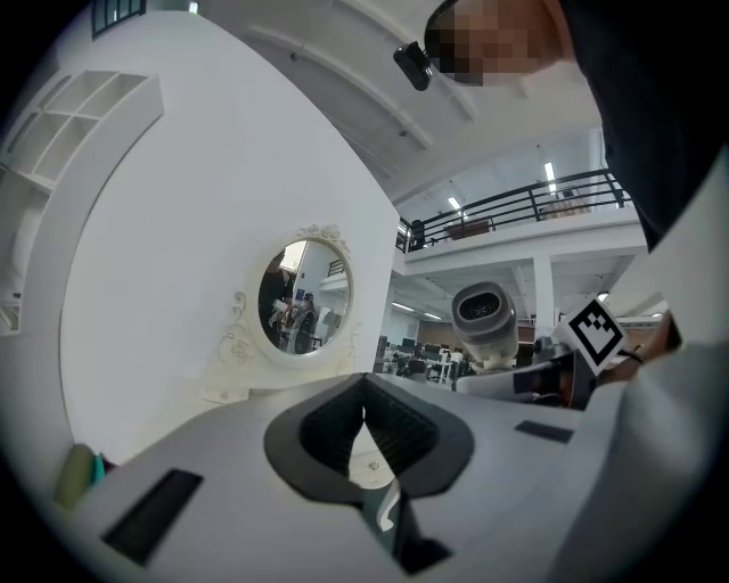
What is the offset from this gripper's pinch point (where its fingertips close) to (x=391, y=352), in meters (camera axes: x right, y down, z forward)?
(0.785, 1.809, 4.866)

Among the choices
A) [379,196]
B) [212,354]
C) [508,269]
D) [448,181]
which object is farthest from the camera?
[448,181]

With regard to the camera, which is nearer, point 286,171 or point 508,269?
point 286,171

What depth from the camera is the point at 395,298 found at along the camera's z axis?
17.120ft

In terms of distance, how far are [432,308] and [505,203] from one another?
12.586 ft

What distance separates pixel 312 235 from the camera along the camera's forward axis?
2.534ft

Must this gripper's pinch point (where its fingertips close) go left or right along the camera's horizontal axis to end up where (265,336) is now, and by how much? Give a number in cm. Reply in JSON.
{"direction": "left", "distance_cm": 42.0}

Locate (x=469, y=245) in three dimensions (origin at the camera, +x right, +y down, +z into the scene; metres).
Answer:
(1.725, -0.749, 2.526)

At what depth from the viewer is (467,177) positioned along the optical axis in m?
4.174

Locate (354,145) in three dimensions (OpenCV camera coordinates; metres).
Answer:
(-0.275, -3.974, 3.853)

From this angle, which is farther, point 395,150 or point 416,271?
point 395,150

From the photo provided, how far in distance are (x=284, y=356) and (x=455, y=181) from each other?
621.6 cm

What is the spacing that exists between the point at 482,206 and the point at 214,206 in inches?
169.43

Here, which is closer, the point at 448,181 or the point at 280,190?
the point at 280,190

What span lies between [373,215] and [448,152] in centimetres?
432.5

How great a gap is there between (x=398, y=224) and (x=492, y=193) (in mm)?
5400

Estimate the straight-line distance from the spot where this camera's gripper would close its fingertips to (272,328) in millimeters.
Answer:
705

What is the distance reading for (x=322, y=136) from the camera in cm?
83.1

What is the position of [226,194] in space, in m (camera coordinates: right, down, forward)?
(-0.571, -0.399, 0.538)

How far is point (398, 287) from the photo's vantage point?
4.710 metres

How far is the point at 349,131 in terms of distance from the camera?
139.19 inches

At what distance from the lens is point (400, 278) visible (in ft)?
12.088

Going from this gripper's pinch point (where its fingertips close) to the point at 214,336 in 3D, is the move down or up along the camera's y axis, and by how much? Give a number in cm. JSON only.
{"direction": "down", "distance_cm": 12.1}

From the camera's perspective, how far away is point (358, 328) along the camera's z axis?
931mm

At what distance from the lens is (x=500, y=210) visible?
2.824m

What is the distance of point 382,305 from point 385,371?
391.1cm

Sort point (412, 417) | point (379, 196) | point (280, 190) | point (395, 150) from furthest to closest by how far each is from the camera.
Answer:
point (395, 150) > point (379, 196) > point (280, 190) > point (412, 417)
